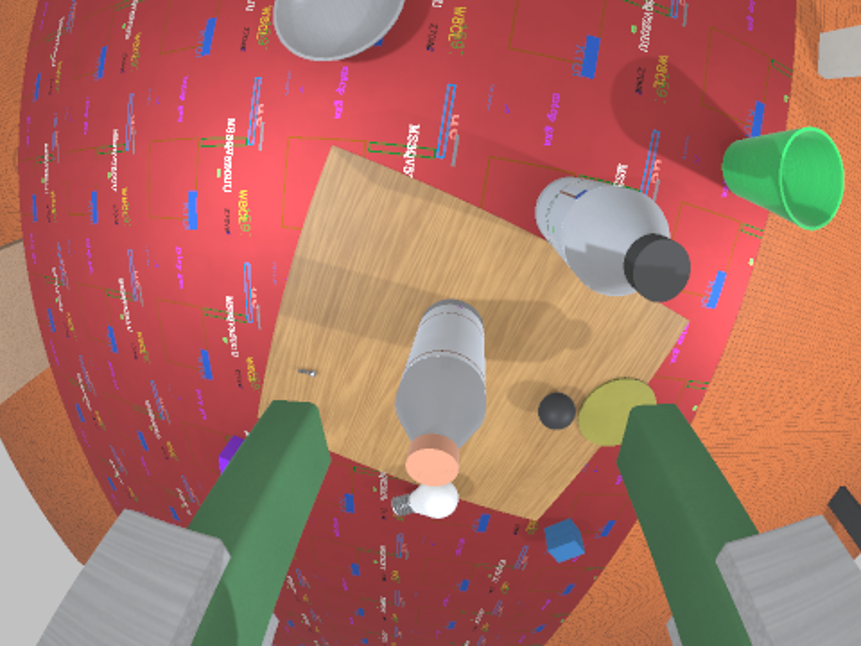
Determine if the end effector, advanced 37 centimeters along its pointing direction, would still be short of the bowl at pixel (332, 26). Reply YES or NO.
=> NO
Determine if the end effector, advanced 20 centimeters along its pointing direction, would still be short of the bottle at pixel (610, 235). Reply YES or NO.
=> NO
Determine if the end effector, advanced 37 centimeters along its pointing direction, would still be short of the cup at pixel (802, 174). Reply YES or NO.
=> NO
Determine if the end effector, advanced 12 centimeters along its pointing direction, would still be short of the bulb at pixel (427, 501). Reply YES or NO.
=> YES
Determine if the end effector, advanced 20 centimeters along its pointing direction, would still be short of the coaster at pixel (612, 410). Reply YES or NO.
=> YES
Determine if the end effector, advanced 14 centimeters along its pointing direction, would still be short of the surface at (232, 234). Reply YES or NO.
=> YES
